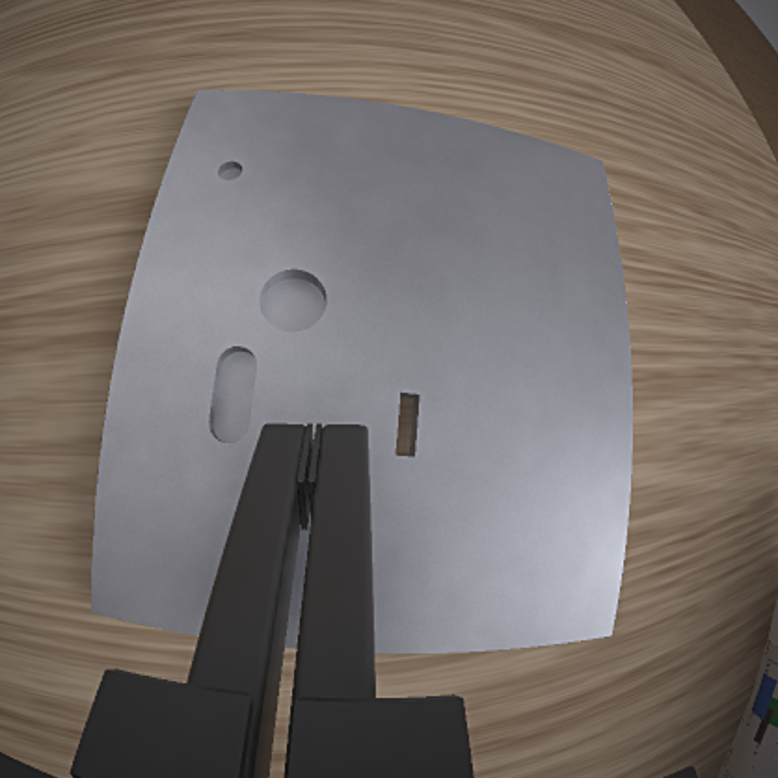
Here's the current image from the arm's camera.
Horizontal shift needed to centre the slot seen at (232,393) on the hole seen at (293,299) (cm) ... 4 centimetres
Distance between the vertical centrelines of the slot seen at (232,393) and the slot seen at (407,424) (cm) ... 5 centimetres
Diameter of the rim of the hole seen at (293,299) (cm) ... 2 centimetres
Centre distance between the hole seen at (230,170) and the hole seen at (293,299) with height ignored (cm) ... 6 centimetres
